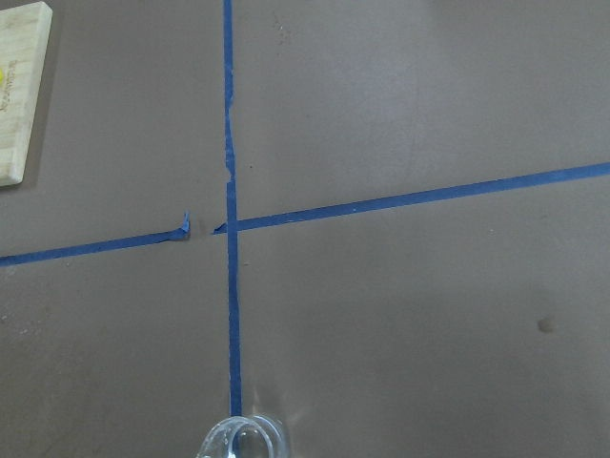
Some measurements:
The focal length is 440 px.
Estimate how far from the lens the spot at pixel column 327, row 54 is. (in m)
roughly 0.446 metres
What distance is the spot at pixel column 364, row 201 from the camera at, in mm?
roughly 388 millimetres
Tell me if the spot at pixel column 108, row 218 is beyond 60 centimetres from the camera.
no
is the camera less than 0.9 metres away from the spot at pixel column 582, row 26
yes
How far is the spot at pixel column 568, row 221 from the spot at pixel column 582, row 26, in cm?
roughly 19.0 centimetres
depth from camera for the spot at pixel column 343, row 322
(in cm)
roughly 35.9 centimetres
